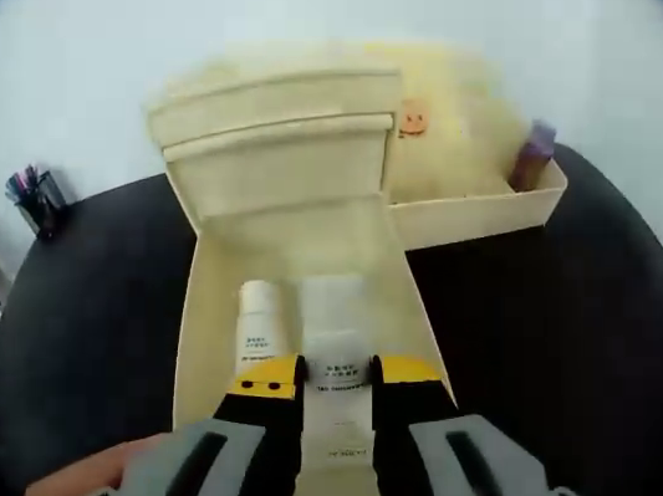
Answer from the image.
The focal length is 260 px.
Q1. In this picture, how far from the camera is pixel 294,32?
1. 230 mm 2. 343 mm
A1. 1

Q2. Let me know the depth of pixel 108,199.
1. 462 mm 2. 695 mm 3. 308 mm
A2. 3

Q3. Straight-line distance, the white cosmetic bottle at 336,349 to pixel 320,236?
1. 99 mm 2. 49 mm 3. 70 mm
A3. 1

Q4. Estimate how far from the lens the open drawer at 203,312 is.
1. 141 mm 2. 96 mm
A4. 1

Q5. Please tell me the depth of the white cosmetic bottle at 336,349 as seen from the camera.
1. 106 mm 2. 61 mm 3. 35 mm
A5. 1

